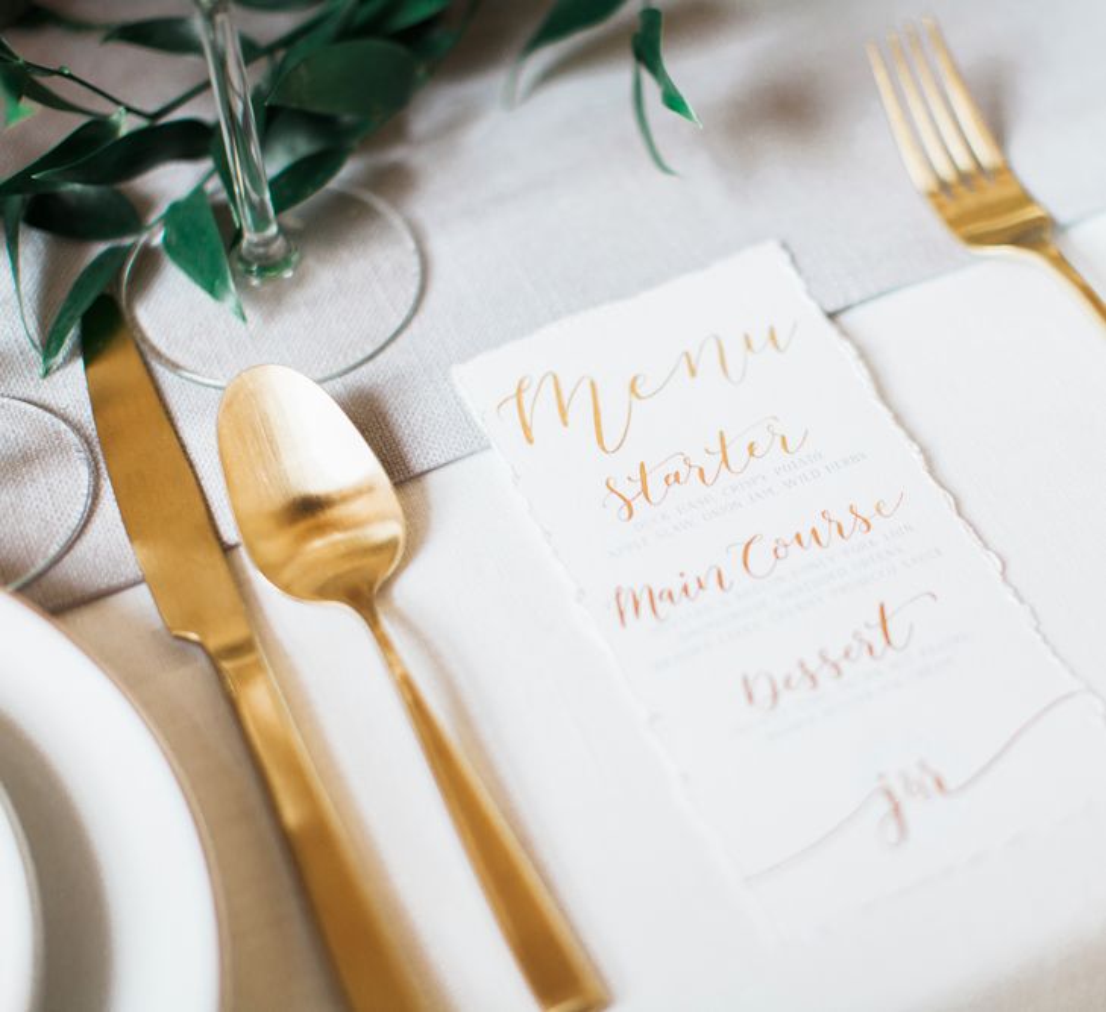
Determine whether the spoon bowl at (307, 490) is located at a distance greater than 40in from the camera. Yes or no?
no
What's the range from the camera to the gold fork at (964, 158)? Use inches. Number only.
19.8
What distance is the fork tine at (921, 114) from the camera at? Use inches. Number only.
20.1
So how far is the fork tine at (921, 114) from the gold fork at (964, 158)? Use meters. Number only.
0.018
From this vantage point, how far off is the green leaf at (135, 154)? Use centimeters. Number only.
49.4
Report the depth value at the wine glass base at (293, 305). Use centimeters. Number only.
49.0
